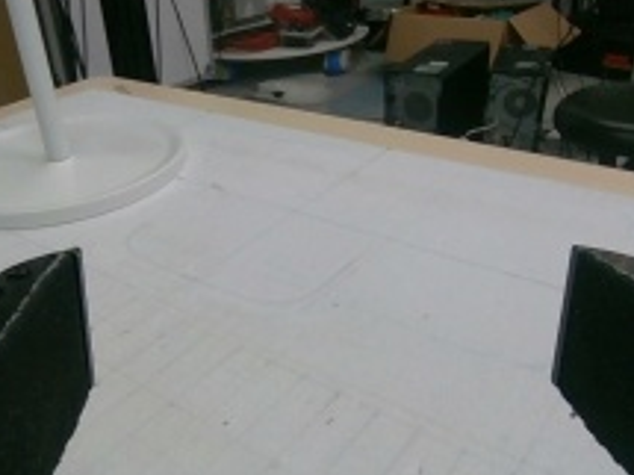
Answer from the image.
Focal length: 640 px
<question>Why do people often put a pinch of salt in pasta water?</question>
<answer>Salt in the water seasons the pasta as it cooks.</answer>
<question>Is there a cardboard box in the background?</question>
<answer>Yes, there is an open cardboard box in the background.</answer>
<question>Point 517,10 — depth?</question>
<answer>Point 517,10 has a depth from the camera of 309 centimeters.</answer>
<question>How much distance separates the camera from the base whole seen at 57,172?</question>
<answer>The z-distance from the camera to the base whole seen at 57,172 is 49 centimeters.</answer>
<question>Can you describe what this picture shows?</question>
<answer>Two dark gripper fingers frame a white tabletop with faint lines and a round white stand base at the left, while computer cases, a cardboard box and a dark stool sit in the background.</answer>
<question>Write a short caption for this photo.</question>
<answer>A robot gripper's view across a mostly bare white tabletop in a cluttered workspace.</answer>
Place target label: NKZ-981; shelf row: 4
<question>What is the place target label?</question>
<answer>NKZ-981</answer>
